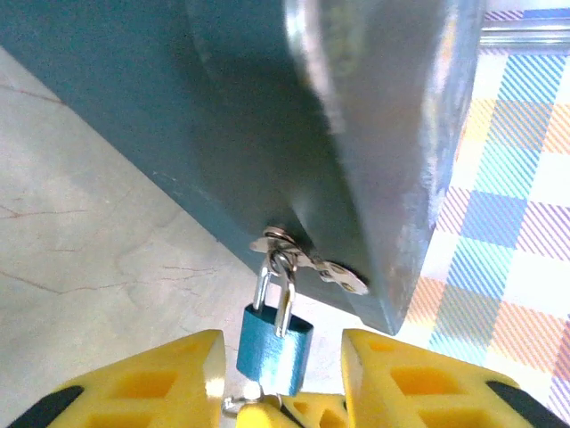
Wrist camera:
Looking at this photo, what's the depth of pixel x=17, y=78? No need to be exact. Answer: 0.08 m
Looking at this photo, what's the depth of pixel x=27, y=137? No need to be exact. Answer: 0.08 m
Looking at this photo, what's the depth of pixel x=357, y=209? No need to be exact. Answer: 0.06 m
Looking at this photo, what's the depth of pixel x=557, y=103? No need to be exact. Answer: 0.60 m
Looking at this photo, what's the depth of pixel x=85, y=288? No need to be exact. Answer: 0.10 m
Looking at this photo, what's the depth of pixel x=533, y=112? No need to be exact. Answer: 0.61 m
